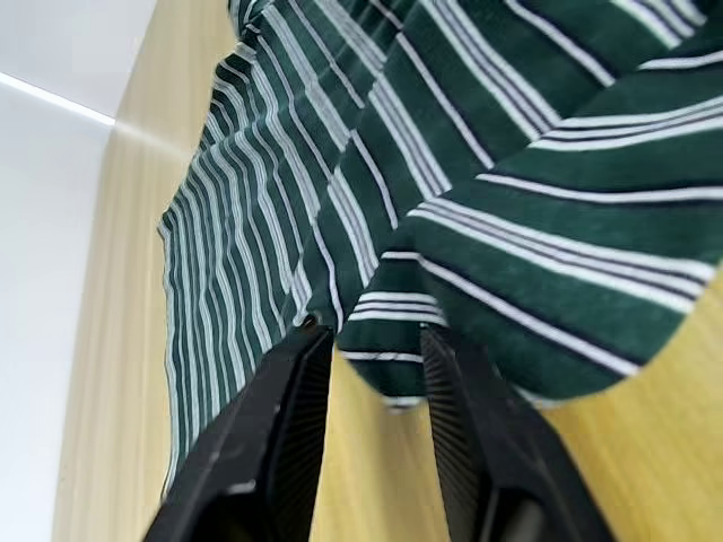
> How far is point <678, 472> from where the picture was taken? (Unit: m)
0.072 meters
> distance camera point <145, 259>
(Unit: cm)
39.2 centimeters
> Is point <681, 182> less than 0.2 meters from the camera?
Yes
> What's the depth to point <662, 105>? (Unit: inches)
3.3 inches
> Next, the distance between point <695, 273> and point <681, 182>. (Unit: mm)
21 millimeters
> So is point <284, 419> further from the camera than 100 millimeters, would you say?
No
